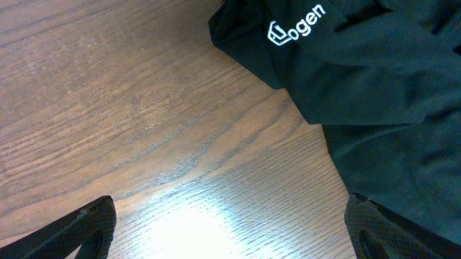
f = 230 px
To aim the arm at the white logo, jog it 4.3cm to the right and 6.0cm up.
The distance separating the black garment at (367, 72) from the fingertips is 18.7cm.
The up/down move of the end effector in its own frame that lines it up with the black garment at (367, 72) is 3.1cm up.
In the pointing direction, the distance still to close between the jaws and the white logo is 14.3cm.
